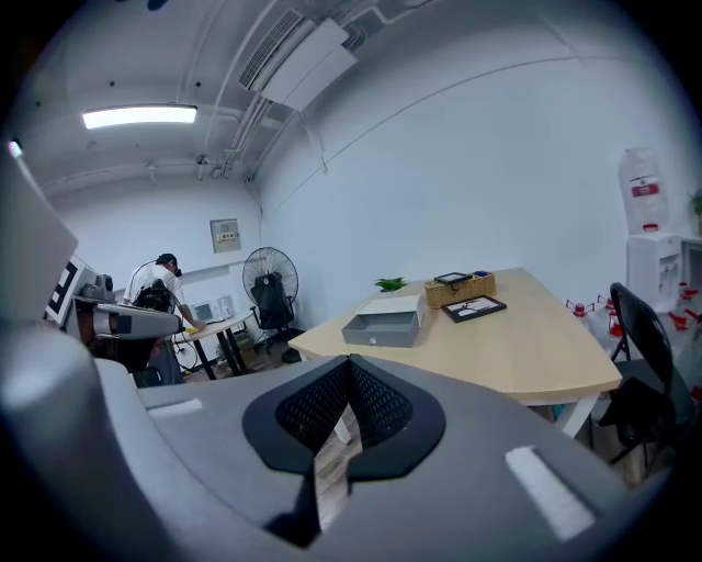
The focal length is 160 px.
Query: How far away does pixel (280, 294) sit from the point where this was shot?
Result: 199.0 cm
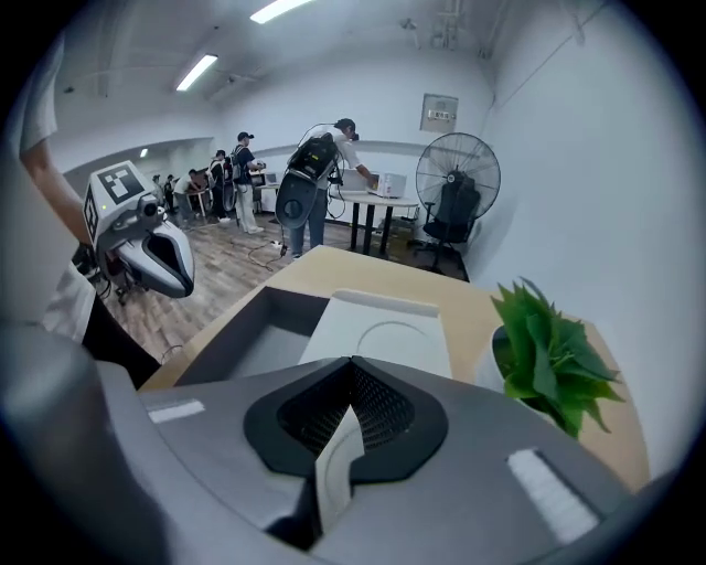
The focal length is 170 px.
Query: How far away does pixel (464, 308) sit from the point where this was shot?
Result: 30.9 cm
